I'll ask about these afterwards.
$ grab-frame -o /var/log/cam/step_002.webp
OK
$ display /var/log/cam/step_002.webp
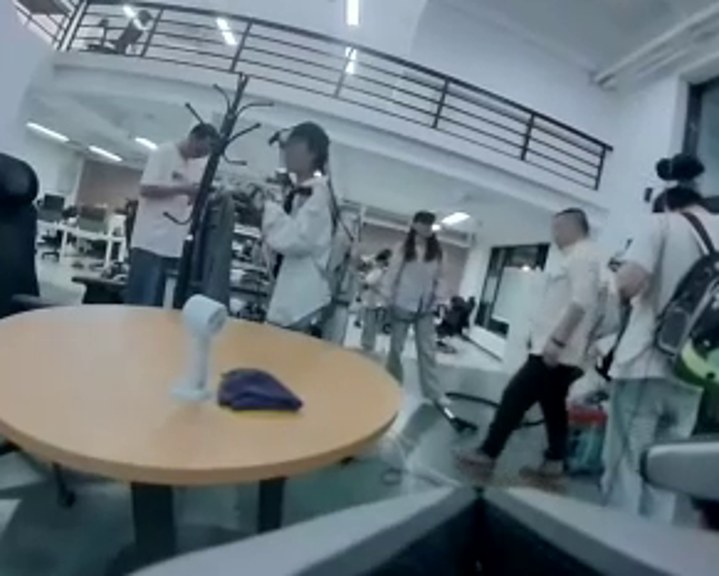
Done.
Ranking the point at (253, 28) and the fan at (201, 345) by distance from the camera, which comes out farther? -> The point at (253, 28), by depth.
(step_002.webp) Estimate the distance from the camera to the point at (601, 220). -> 4.04 meters, roughly.
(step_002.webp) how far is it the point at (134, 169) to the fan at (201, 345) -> My estimate is 6.83 meters.
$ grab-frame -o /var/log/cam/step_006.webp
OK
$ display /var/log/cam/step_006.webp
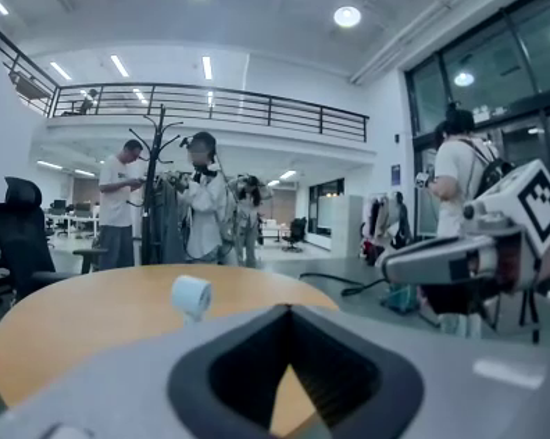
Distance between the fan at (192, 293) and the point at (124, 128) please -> It comes to 4.09 meters.
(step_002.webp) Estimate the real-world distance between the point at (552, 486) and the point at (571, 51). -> Roughly 5.15 meters in a straight line.
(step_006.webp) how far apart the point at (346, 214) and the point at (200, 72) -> Roughly 5.34 meters.
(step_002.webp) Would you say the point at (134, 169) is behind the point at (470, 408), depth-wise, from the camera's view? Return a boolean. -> true
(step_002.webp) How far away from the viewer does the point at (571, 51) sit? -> Roughly 3.93 meters from the viewpoint.
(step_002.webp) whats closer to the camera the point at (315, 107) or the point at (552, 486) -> The point at (552, 486).
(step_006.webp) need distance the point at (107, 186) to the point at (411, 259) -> About 2.23 meters.
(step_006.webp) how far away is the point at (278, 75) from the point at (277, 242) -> Roughly 4.37 meters in a straight line.
